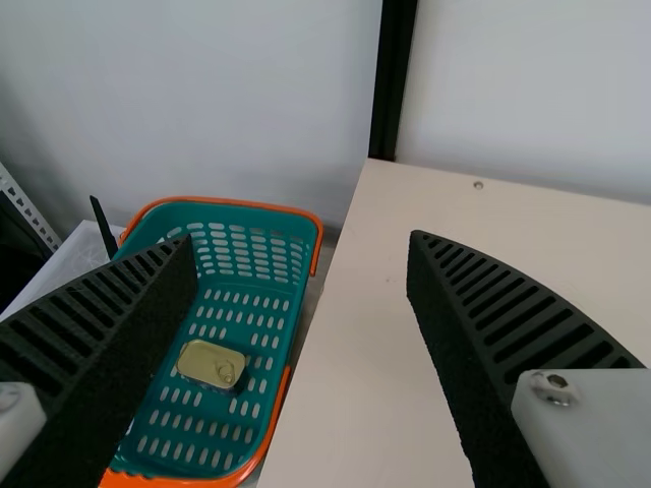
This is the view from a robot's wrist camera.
How far into the scene is the surface at (157, 159), counting from the camera? 81.2 centimetres.
Estimate how far from the lens the surface at (342, 59) is. 56.3 centimetres.
How far away from the viewer does the surface at (308, 186) sit? 76.0 centimetres.
Of the surface at (548, 135) and the surface at (585, 472), which is a longer way from the camera? The surface at (548, 135).
Which is nearer in depth, the surface at (59, 344) or the surface at (371, 357)? The surface at (59, 344).
